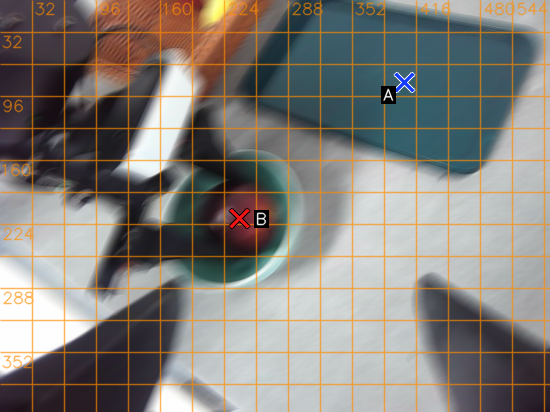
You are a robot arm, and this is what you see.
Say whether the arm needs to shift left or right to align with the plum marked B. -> Left
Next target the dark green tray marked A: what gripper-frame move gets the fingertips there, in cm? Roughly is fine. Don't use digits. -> Ten centimetres right, two centimetres up, thirty-one centimetres forward
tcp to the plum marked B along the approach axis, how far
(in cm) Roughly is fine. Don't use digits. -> Eighteen centimetres
